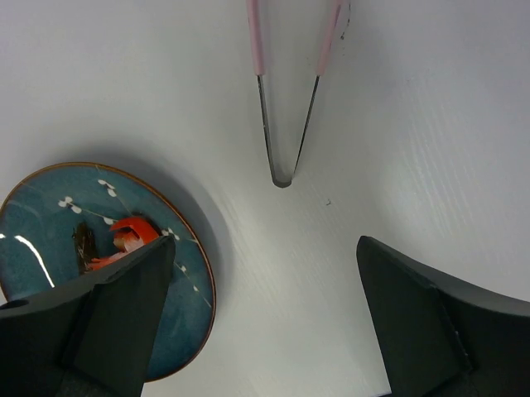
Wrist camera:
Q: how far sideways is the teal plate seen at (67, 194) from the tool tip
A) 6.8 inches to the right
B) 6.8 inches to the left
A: B
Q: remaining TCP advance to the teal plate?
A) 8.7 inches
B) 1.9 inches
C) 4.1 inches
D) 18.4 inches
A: C
